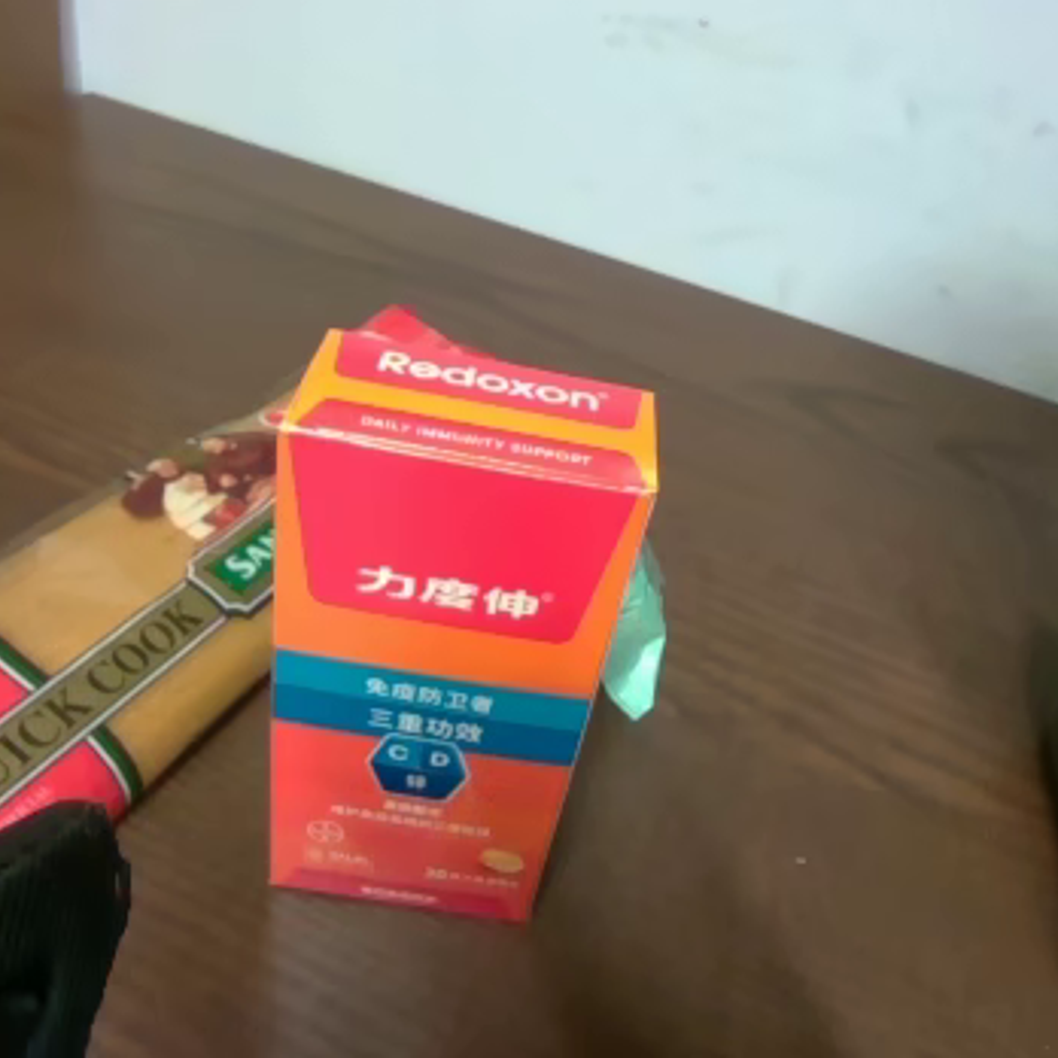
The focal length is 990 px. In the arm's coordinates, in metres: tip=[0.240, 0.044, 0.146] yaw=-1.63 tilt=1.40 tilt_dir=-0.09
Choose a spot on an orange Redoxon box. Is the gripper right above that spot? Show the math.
Orange Redoxon box: pixel (466, 621)
Spot straight below the gripper: below the image
Gap right in the image ≈ -0.015 m
Gap up in the image ≈ 0.088 m
Image right, in the arm's axes = (cos(yaw), sin(yaw)) = (cos(-1.63), sin(-1.63)) = (-0.059, -0.998)
Image up, in the arm's axes = (-sin(yaw), cos(yaw)) = (0.998, -0.059)
Move = gap right × image right + gap up × image up = -0.015 × (-0.059, -0.998) + 0.088 × (0.998, -0.059) = (0.089, 0.010) m
Goal = tip + move = (0.240, 0.044) + (0.089, 0.010) = (0.329, 0.054) m
Length of the move = √(0.089² + 0.010²) = 0.090 m
Lined up (within 0.02 m)? 0.090 ≥ 0.02, so no
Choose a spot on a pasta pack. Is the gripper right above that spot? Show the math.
Pasta pack: pixel (16, 694)
Spot straight below the gripper: below the image
Gap right in the image ≈ -0.122 m
Gap up in the image ≈ 0.113 m
Image right, in the arm's axes = (cos(yaw), sin(yaw)) = (cos(-1.63), sin(-1.63)) = (-0.059, -0.998)
Image up, in the arm's axes = (-sin(yaw), cos(yaw)) = (0.998, -0.059)
Move = gap right × image right + gap up × image up = -0.122 × (-0.059, -0.998) + 0.113 × (0.998, -0.059) = (0.120, 0.115) m
Goal = tip + move = (0.240, 0.044) + (0.120, 0.115) = (0.360, 0.159) m
Length of the move = √(0.120² + 0.115²) = 0.166 m
Lined up (within 0.02 m)? 0.166 ≥ 0.02, so no
